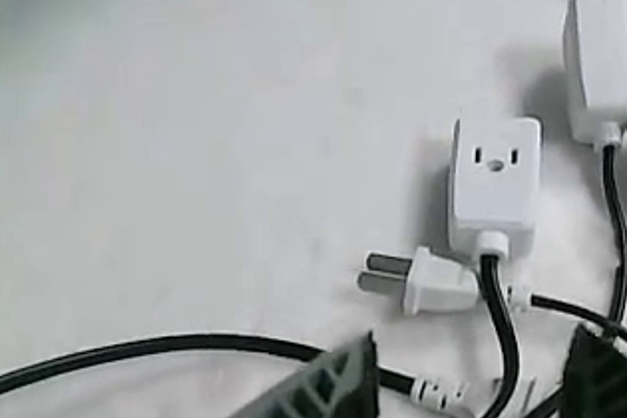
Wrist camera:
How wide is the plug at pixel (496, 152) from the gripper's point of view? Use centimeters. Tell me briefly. Side to side, the width of the plug at pixel (496, 152) is about 2.6 cm.
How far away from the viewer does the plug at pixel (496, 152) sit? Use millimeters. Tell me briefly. The plug at pixel (496, 152) sits 268 mm from the camera.
